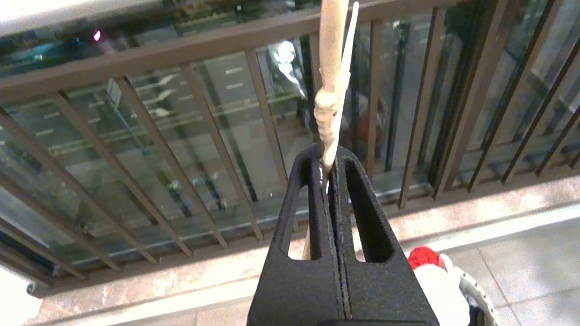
Measured point to point, the surface at [141, 75] and the surface at [126, 228] are 58 centimetres apart.
Seen from the camera, the surface at [267, 121] lies at a depth of 83 centimetres.
Depth-wise, of the surface at [224, 94] and the surface at [126, 228], the nearer is the surface at [224, 94].
Comparing the surface at [425, 216] with the surface at [47, 137], the nearer to the camera is the surface at [47, 137].
The range from the camera to the surface at [141, 75] is 68 centimetres.
Going straight from the surface at [224, 94] to the surface at [47, 137] covers 40 centimetres.
As the crow flies, the surface at [425, 216] to the surface at [404, 30] is 75 centimetres.
